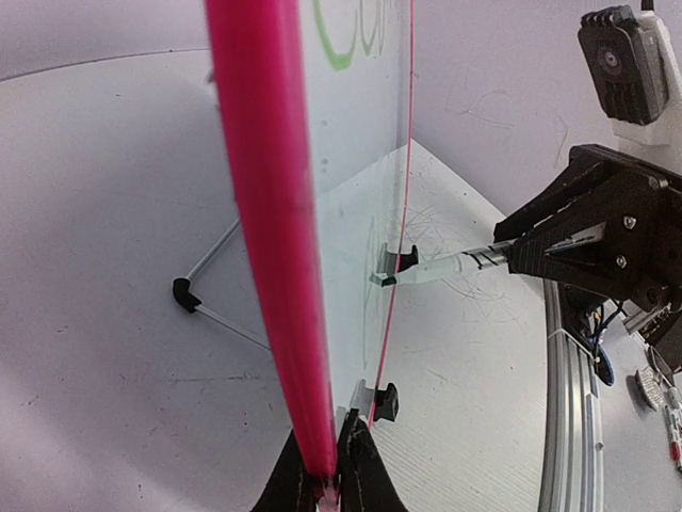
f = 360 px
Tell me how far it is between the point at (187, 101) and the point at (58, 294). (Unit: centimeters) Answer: I'd say 30 cm.
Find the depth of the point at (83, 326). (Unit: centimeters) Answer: 18 cm, roughly.
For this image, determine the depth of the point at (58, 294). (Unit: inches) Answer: 7 in, roughly.
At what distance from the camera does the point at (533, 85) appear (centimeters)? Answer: It's 55 cm away.
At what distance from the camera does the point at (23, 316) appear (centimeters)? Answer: It's about 16 cm away.
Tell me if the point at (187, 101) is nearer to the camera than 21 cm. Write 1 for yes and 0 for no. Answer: 0
